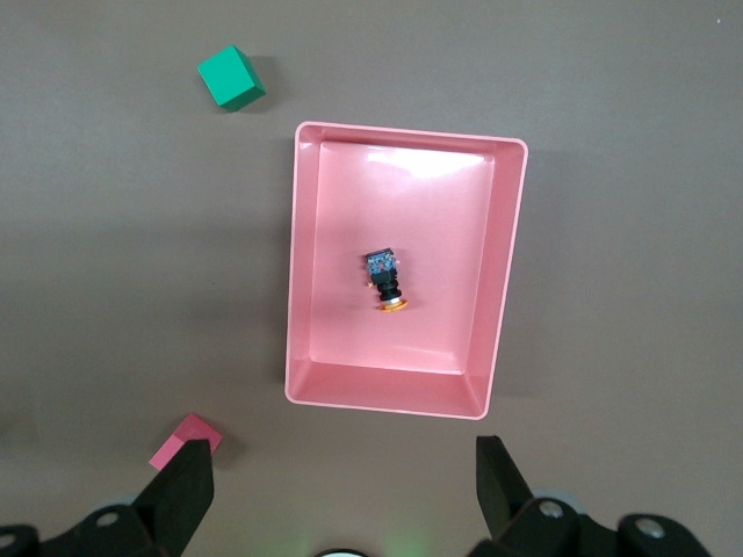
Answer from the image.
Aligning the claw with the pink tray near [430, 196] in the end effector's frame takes 8.5 cm to the right and 11.8 cm up.
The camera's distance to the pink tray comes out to 56.9 cm.
